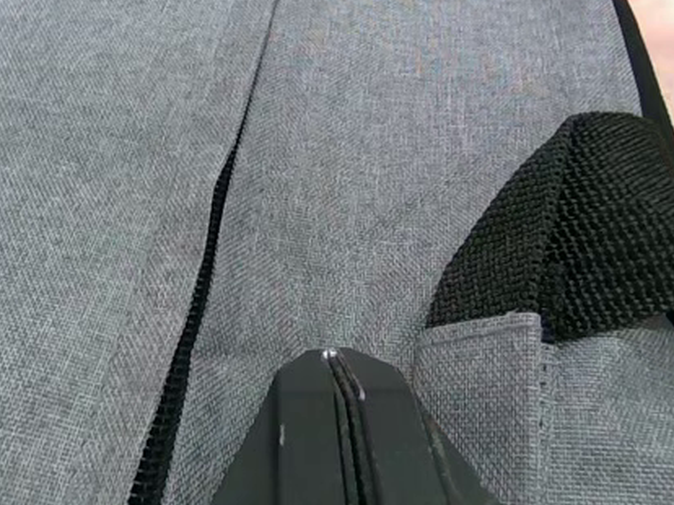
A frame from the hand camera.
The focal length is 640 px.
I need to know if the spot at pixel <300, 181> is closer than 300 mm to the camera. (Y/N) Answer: Y
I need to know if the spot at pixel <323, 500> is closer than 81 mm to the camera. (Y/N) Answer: Y
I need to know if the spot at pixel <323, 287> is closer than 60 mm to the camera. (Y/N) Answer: N
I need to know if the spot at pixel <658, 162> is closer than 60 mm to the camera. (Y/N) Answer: N
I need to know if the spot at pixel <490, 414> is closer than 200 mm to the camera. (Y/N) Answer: Y
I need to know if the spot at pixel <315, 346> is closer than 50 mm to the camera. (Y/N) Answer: N
